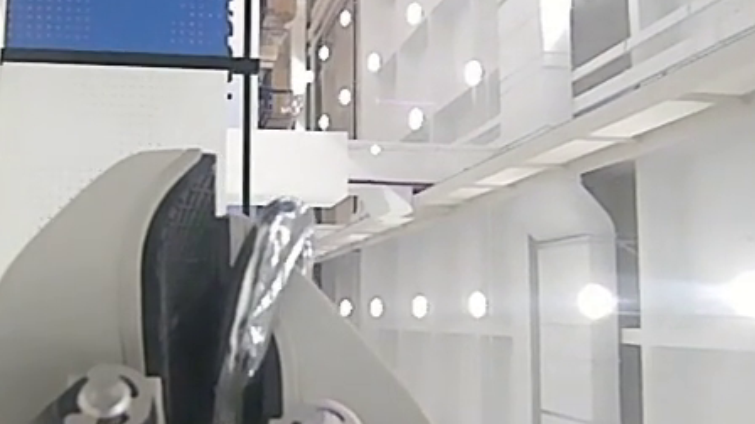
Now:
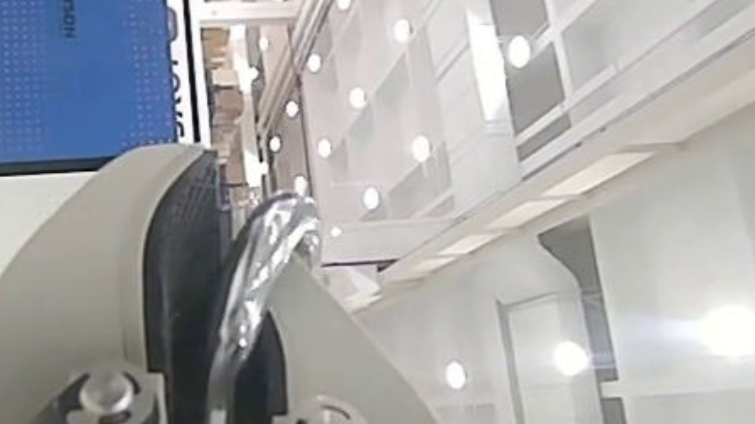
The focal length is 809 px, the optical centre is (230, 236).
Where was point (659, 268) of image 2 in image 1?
[700, 221]
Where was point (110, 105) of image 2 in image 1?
out of view
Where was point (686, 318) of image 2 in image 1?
[718, 280]
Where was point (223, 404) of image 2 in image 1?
moved
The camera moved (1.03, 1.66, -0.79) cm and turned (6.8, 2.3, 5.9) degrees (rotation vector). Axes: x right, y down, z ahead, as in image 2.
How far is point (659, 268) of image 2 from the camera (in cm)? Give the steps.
Same point in image 1: (700, 221)
Lens distortion: too large to triangulate
Estimated depth ≈ 455.1 cm
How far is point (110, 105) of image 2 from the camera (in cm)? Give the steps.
Same point in image 1: out of view, so can't triangulate
Estimated depth ≈ 329.1 cm
